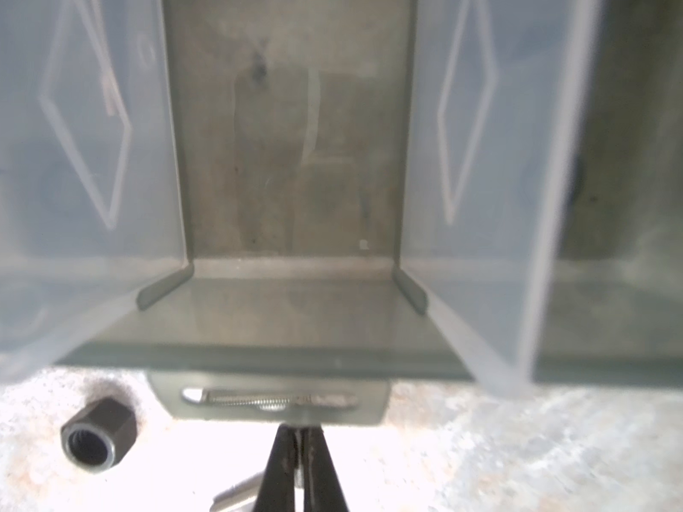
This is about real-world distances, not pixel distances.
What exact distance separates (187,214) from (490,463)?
0.131 m

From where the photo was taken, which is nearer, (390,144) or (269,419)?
(269,419)

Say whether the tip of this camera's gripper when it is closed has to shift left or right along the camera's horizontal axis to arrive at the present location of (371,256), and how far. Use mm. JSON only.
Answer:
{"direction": "right", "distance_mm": 23}

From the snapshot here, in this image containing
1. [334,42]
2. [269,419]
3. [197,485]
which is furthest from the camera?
[197,485]

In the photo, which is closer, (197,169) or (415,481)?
(197,169)

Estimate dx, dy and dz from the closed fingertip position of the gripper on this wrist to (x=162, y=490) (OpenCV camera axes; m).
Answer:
(-0.059, 0.035, 0.015)

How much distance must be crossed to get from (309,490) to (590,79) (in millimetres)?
115

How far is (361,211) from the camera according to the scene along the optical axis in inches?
3.40

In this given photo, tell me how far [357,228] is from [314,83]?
39mm

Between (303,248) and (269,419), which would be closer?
(269,419)

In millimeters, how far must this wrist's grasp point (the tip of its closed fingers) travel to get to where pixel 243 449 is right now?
29

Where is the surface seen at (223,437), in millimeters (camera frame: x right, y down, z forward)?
(-45, 65, 101)

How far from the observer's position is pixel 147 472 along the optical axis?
0.336 feet

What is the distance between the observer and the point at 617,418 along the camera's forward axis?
0.106 m

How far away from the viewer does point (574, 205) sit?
0.296ft

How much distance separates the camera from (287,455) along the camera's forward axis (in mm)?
71

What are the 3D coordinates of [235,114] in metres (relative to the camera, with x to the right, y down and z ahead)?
(-0.030, -0.037, 0.079)

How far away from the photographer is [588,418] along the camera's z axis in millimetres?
106

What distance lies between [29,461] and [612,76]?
23.3 cm

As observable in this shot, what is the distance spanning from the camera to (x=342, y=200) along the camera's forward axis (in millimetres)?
85

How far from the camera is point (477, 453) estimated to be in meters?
0.106

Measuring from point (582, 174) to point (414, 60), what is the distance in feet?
0.175

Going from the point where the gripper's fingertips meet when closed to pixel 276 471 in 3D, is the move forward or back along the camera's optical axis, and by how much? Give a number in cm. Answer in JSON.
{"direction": "back", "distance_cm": 2.5}

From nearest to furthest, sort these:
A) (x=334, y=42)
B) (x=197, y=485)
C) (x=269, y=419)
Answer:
(x=269, y=419)
(x=334, y=42)
(x=197, y=485)

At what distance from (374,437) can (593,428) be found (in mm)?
72

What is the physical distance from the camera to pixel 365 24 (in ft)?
0.255

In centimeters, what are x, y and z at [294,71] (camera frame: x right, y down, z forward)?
(-1.3, -4.6, 7.8)
